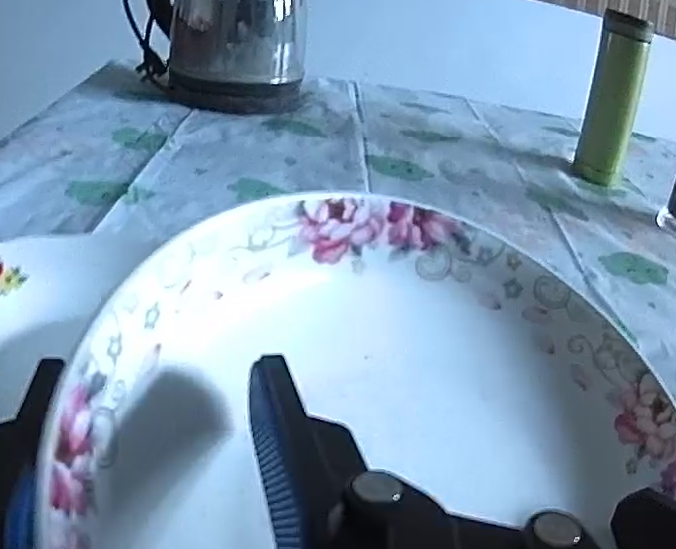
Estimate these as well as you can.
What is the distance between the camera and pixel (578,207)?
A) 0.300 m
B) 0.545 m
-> B) 0.545 m
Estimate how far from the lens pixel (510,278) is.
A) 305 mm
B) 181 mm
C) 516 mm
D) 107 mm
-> B) 181 mm
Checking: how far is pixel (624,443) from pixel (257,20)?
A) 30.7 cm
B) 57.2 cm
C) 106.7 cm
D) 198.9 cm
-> B) 57.2 cm
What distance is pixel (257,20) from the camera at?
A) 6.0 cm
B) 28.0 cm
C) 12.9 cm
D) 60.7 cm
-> D) 60.7 cm
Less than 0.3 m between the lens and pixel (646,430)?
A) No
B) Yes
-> B) Yes
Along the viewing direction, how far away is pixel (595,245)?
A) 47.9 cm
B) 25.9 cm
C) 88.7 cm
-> A) 47.9 cm
